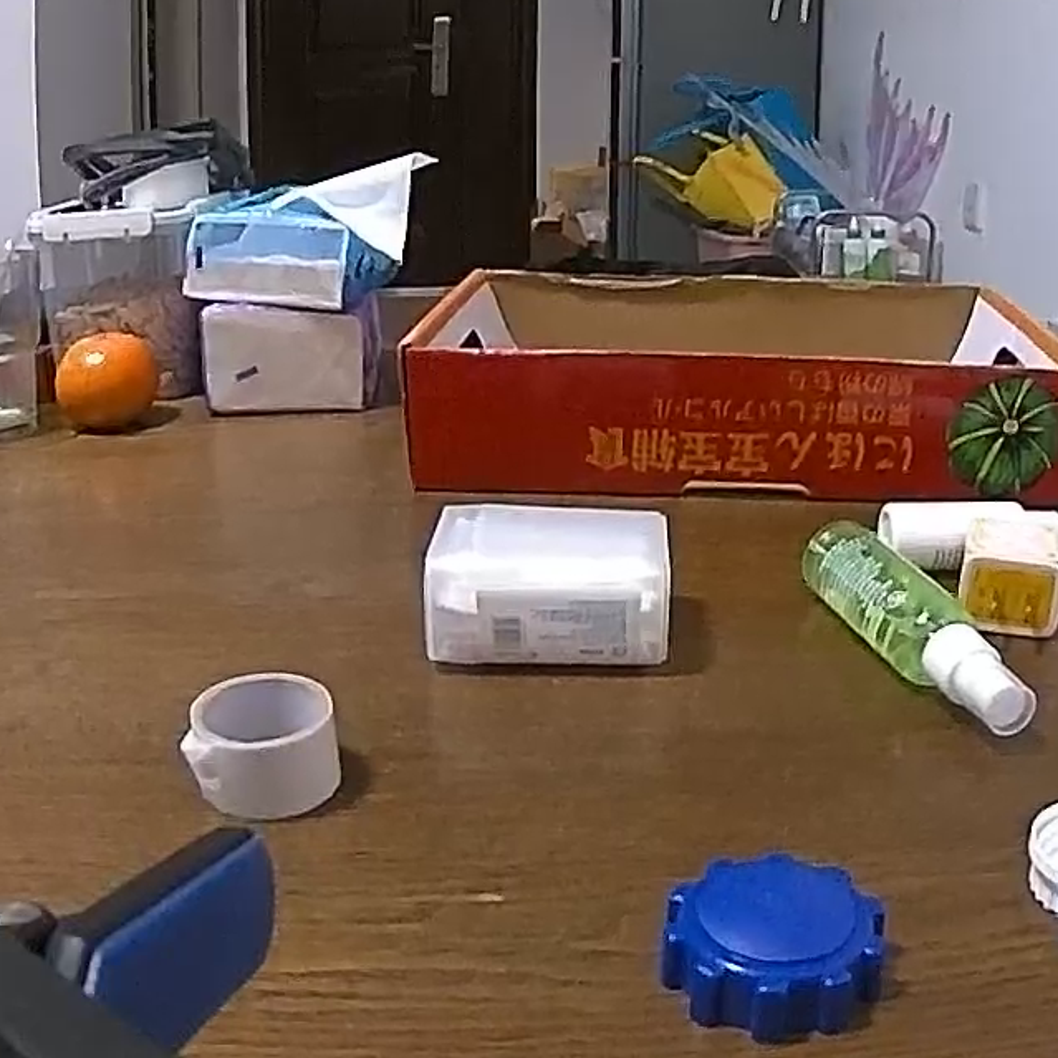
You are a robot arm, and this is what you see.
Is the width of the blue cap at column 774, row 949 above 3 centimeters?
Yes.
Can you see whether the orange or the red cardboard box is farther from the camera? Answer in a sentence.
Between the orange and the red cardboard box, the greater distance from the camera belongs to the orange.
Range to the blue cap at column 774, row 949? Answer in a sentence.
In this image, the depth of the blue cap at column 774, row 949 is roughly 26.6 centimeters.
